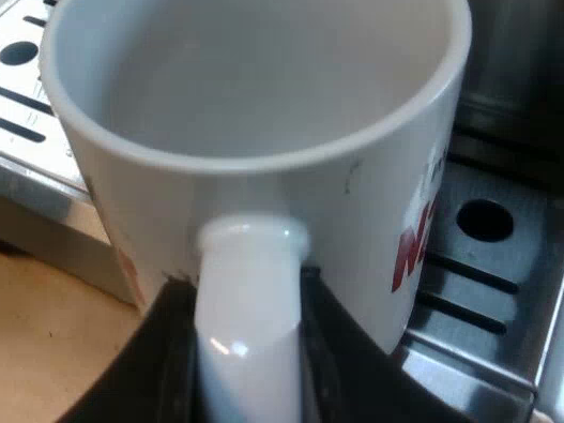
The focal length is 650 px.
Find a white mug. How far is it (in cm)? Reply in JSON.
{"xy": [250, 70], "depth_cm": 17.3}
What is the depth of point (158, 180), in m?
0.11
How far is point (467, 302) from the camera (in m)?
0.21
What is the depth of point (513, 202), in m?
0.24
